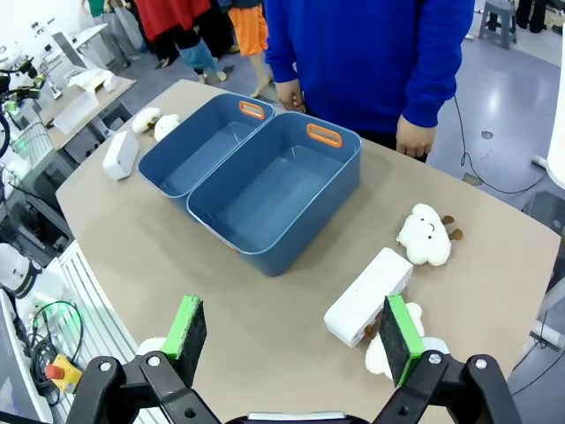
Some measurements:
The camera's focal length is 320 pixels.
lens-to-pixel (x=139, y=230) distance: 659 millimetres
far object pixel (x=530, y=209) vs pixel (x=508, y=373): pixel (x=530, y=209)
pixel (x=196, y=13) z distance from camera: 1916 millimetres
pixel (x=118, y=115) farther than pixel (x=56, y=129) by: 697 millimetres
